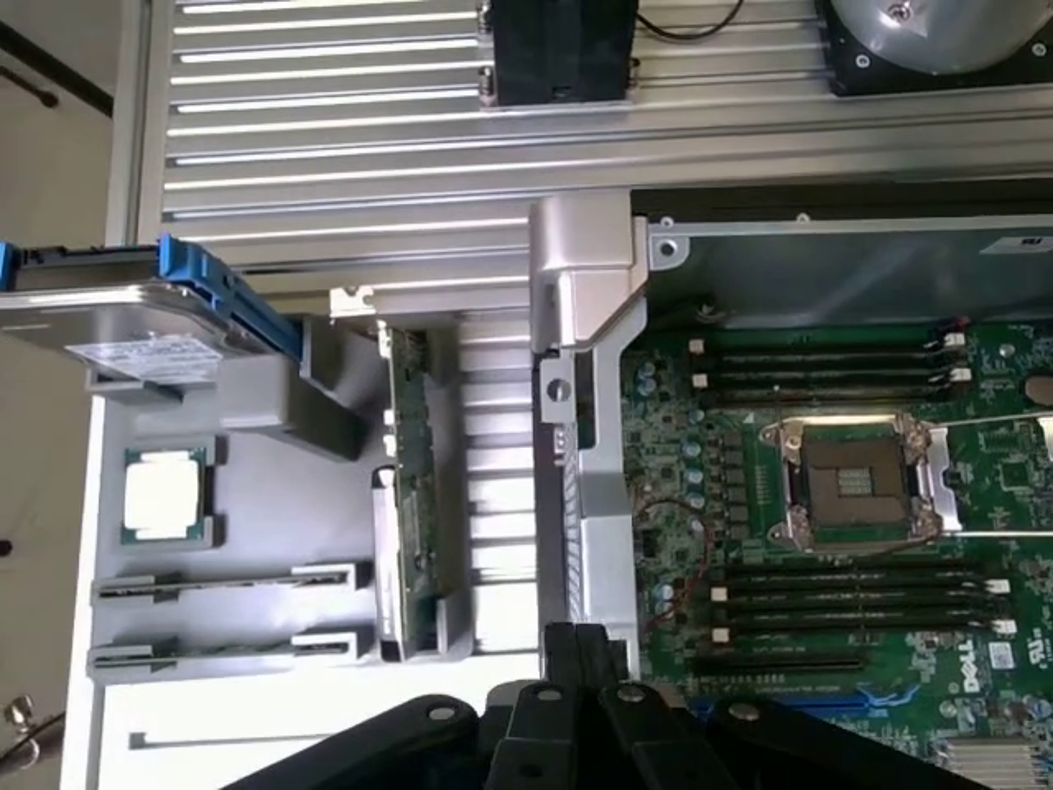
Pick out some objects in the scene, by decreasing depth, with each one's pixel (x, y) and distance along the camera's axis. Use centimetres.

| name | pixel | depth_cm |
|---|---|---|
| gray component tray | [280, 507] | 38.1 |
| CPU processor chip | [166, 491] | 37.0 |
| open computer chassis | [798, 440] | 36.6 |
| CPU processor chip | [853, 484] | 36.4 |
| green motherboard | [853, 529] | 35.9 |
| hard drive | [166, 313] | 26.8 |

